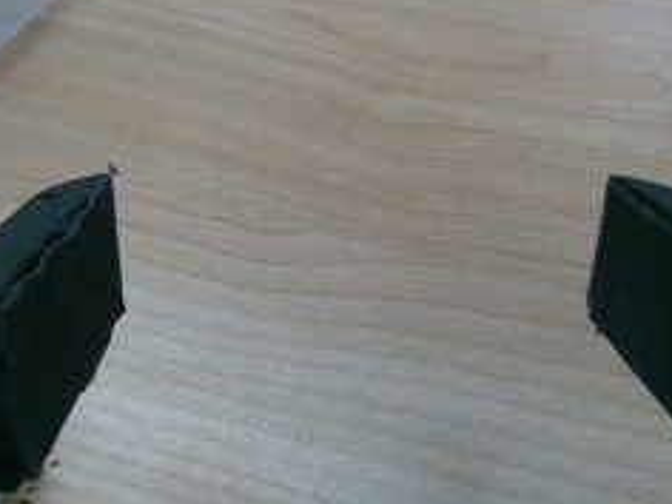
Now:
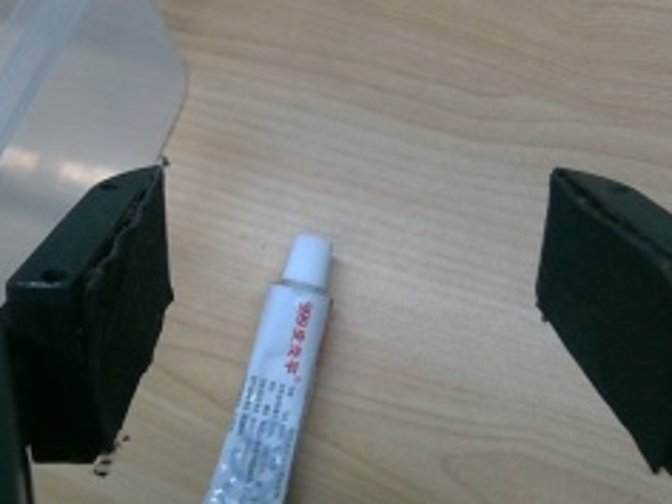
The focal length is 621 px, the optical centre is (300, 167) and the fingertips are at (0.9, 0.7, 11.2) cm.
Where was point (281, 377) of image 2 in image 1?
out of view
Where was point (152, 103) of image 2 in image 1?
out of view
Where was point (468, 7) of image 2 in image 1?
[260, 131]
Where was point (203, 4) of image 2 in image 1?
out of view
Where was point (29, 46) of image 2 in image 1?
out of view
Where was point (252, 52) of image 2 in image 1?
out of view
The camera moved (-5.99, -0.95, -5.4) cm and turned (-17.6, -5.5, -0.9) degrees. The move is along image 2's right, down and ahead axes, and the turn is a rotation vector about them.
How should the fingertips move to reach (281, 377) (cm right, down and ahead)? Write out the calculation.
Same point in image 1: out of view, so can't triangulate
Estimated depth ~ 18.9 cm
Right of the camera = (x - centre x) * depth / focal length = (281 - 300) * 18.9 / 621 = -0.6 cm
Down from the camera = (y - centre y) * depth / focal length = (377 - 167) * 18.9 / 621 = 6.4 cm
From the fingertips = (right, down, depth) - fingertips = (-0.6, 6.4, 18.9) - (0.9, 0.7, 11.2) = (-1.5, 5.7, 7.7) cm
Between the fingers? no
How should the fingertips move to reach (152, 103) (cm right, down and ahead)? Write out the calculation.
Same point in image 1: out of view, so can't triangulate
Estimated depth ~ 24.5 cm
Right of the camera = (x - centre x) * depth / focal length = (152 - 300) * 24.5 / 621 = -5.8 cm
Down from the camera = (y - centre y) * depth / focal length = (103 - 167) * 24.5 / 621 = -2.5 cm
From the fingertips = (right, down, depth) - fingertips = (-5.8, -2.5, 24.5) - (0.9, 0.7, 11.2) = (-6.7, -3.2, 13.3) cm
Between the fingers? no
